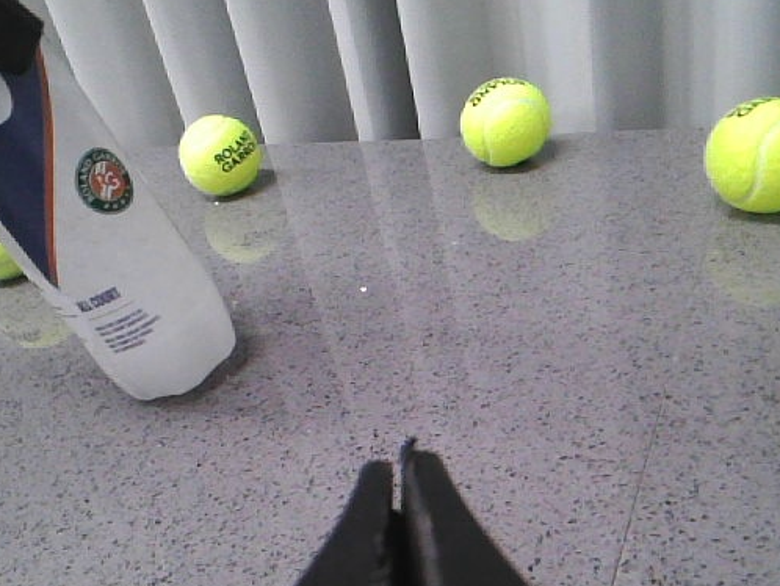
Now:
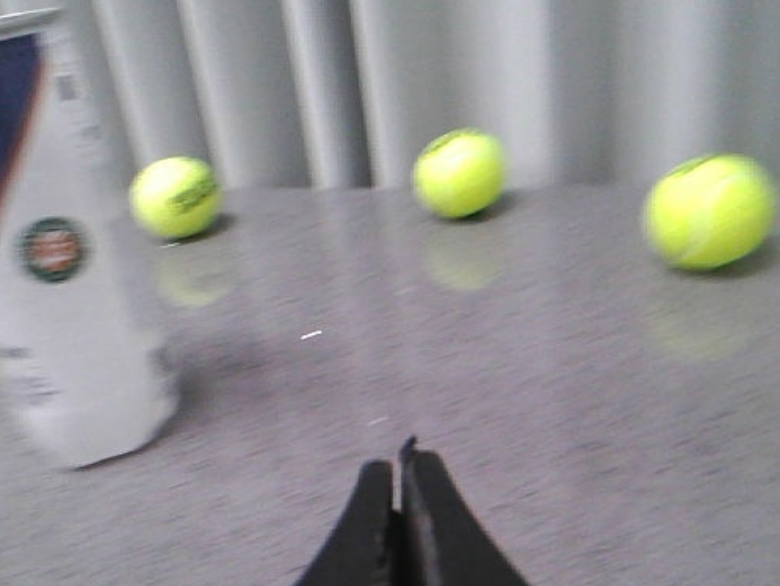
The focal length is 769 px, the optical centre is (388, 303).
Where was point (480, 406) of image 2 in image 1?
[539, 358]
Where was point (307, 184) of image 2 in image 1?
[348, 138]
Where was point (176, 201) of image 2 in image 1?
[219, 158]
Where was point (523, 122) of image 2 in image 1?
[570, 67]
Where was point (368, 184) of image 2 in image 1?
[410, 136]
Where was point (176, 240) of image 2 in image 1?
[222, 198]
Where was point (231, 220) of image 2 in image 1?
[273, 176]
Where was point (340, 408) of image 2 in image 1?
[399, 362]
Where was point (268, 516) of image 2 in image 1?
[336, 468]
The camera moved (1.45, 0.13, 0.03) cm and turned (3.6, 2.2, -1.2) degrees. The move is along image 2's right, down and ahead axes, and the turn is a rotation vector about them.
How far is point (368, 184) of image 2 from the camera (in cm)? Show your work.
Same point in image 1: (410, 136)
Lens distortion: small
Without the rotation = (410, 136) rotated by (-3.6, -2.2, 1.2) degrees = (383, 186)
Disparity in x = 383 - 368 = 15 px
Pixels from centre = 383 - 388 = -5 px
Depth = (focal length * move right - pixels from centre * move ahead) / disparity = (769 * 1.45 - (-5) * 0.03) / 15 = (1115.05 - (-0.15)) / 15 = 1115.2 / 15 = 74.3 cm
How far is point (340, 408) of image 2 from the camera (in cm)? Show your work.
Same point in image 1: (399, 362)
Lens distortion: small
Without the rotation = (399, 362) rotated by (-3.6, -2.2, 1.2) degrees = (368, 411)
Disparity in x = 368 - 340 = 28 px
Pixels from centre = 368 - 388 = -20 px
Depth = (focal length * move right - pixels from centre * move ahead) / disparity = (769 * 1.45 - (-20) * 0.03) / 28 = (1115.05 - (-0.6)) / 28 = 1115.65 / 28 = 39.8 cm
